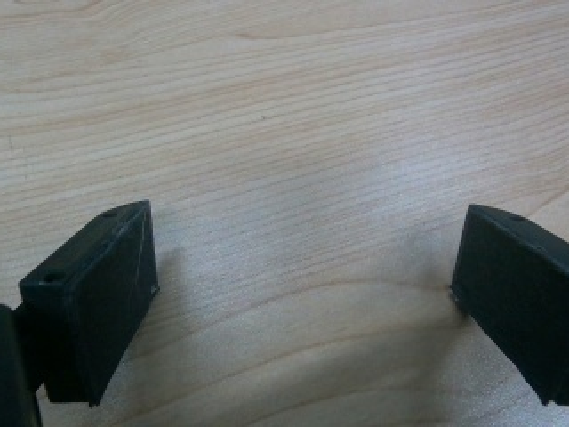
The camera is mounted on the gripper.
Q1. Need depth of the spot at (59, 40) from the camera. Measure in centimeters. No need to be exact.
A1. Depth: 14 centimeters.

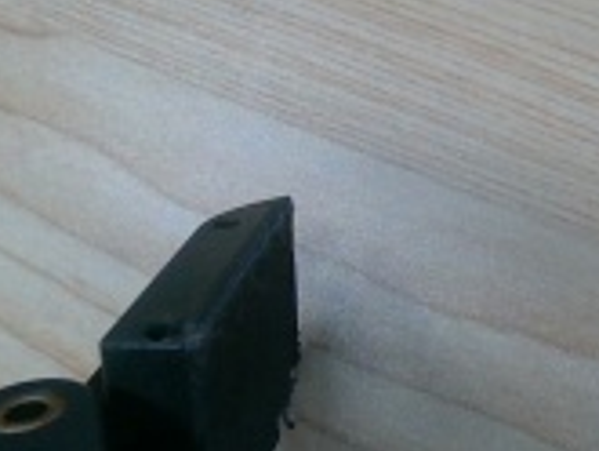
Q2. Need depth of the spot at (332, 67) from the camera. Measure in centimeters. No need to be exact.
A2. Depth: 13 centimeters.

